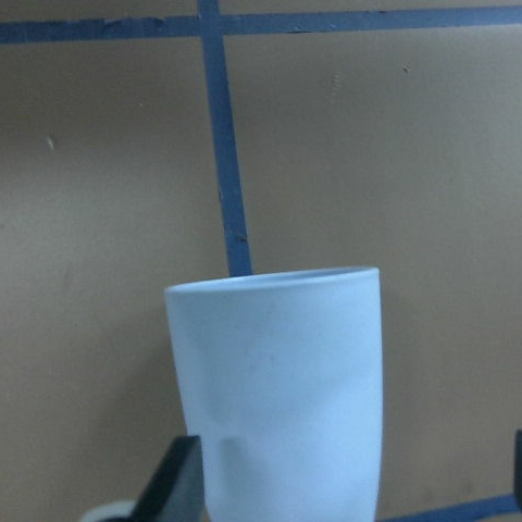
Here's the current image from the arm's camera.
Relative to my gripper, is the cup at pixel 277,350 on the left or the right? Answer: left
